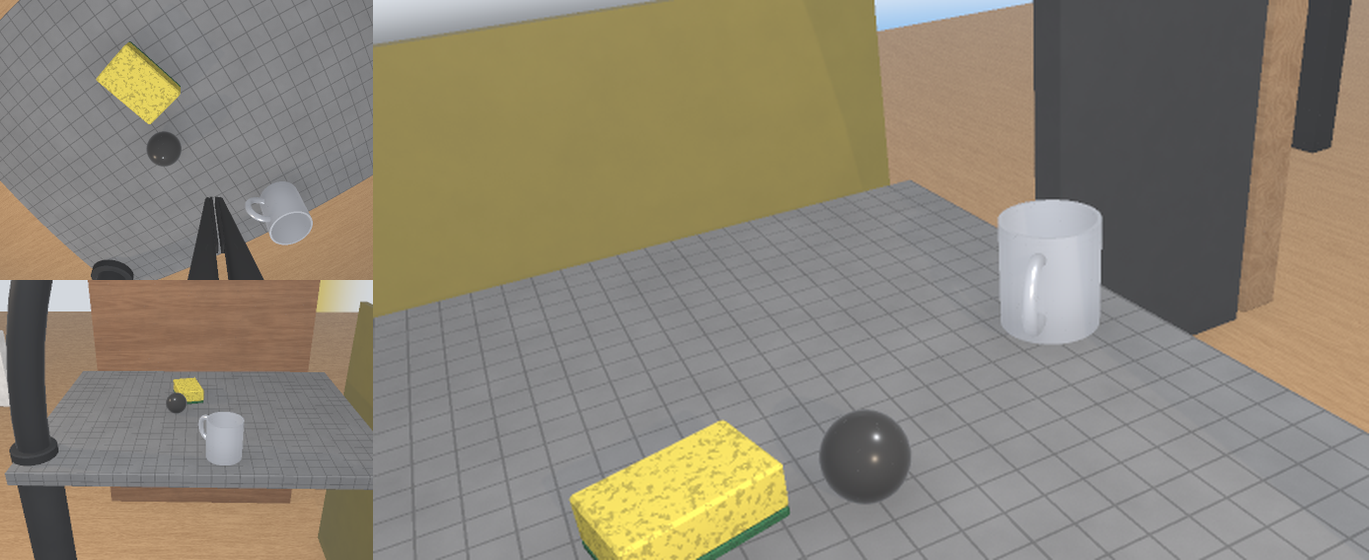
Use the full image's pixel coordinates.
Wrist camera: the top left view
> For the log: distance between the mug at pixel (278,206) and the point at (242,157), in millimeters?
96mm.
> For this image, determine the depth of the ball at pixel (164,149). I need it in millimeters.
411mm.
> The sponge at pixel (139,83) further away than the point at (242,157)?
No.
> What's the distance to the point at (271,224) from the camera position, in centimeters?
43.5cm.
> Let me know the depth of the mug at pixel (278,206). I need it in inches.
17.5in.
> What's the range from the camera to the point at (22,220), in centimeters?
139.1cm.
